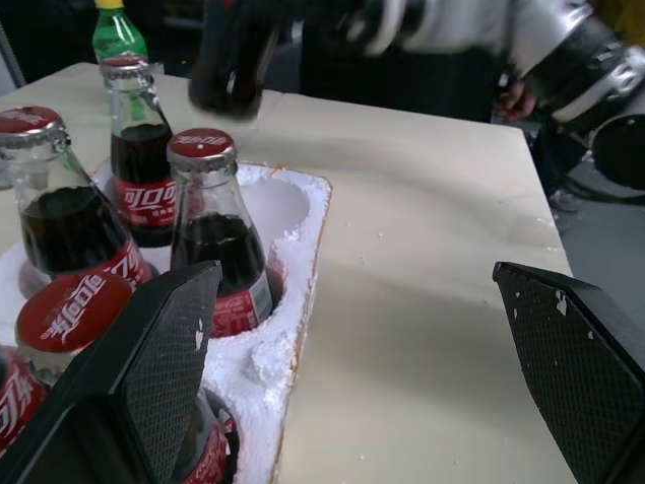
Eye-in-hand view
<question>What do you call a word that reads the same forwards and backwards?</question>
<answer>It is called a palindrome.</answer>
<question>I'd like to know which is nearer the camera: the surface at (x=438, y=216) or the surface at (x=249, y=245).</question>
<answer>The surface at (x=249, y=245)</answer>
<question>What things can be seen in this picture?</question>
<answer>There are several capped bottles of dark drink, a white holder, a green bottle, a pale table, black gripper jaws and part of a robot arm.</answer>
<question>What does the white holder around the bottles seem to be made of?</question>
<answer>It seems to be made of polystyrene foam.</answer>
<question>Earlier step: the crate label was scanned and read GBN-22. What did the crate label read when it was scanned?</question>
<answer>The crate label read GBN-22.</answer>
<question>From this vantage point, how far off is the green plastic bottle at (x=116, y=29)? Roughly is fine.</question>
<answer>~505 mm</answer>
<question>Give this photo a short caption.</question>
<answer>Robot gripper above the drinks</answer>
